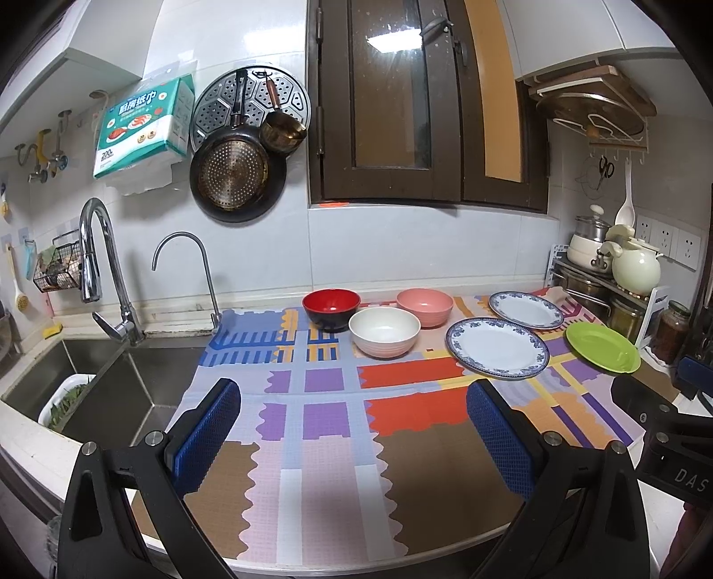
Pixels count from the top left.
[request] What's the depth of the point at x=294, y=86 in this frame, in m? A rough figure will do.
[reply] 0.44 m
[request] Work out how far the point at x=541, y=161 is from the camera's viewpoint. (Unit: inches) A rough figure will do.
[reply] 25 in
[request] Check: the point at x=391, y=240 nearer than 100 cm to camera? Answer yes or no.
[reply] yes
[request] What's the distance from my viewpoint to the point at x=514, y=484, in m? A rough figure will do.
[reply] 0.06 m
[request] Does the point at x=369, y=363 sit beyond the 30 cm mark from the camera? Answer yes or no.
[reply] yes
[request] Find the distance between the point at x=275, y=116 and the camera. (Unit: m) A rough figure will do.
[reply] 0.42 m
